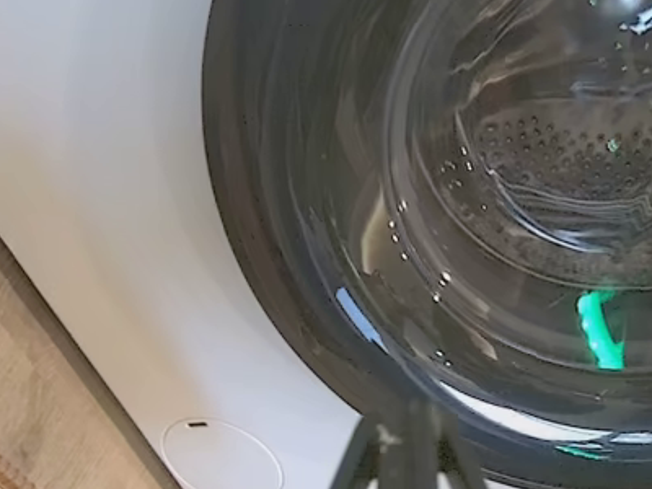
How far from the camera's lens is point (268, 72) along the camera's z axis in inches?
18.03

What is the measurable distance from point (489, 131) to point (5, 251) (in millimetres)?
396

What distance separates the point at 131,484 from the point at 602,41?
540 mm

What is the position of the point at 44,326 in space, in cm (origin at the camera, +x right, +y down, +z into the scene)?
(-22.7, 6.9, 67.9)

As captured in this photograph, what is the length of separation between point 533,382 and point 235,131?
0.256 meters

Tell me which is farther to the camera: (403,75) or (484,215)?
(484,215)

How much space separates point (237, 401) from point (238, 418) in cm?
2.0

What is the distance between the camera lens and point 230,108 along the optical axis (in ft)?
1.549

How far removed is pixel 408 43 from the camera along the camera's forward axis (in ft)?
1.497

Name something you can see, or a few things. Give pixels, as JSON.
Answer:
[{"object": "door glass", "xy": [644, 106]}]

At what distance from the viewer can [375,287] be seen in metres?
0.520

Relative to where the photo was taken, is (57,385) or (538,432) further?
(57,385)

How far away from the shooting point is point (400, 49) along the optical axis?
1.503 feet

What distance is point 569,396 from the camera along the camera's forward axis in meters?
0.531

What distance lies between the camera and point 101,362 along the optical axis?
0.676 metres

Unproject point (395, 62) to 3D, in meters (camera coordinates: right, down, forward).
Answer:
(0.040, -0.102, 0.462)

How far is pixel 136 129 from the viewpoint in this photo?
538 millimetres

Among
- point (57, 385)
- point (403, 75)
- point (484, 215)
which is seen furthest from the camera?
point (57, 385)
